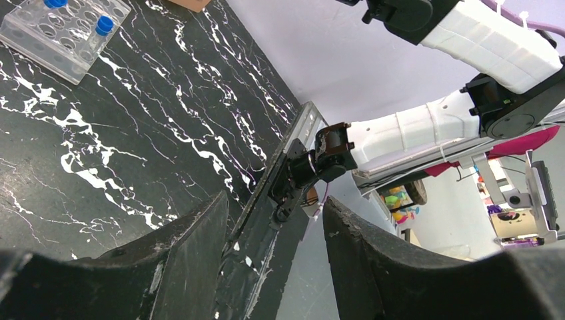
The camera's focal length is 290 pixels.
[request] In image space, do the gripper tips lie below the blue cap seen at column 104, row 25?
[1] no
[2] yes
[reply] [2]
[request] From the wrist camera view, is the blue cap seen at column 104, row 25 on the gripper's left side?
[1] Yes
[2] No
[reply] [1]
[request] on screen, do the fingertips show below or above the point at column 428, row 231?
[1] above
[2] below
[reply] [1]
